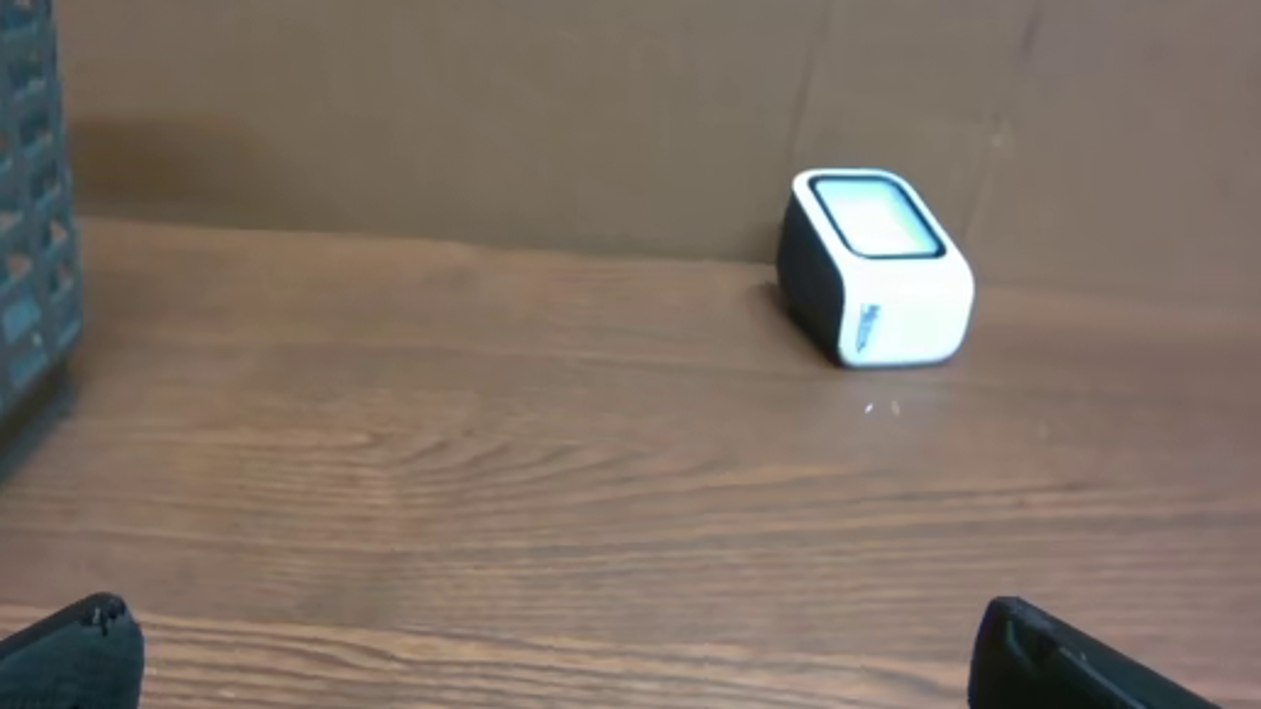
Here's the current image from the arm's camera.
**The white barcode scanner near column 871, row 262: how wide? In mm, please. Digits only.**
117

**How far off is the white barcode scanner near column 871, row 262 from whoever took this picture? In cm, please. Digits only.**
47.0

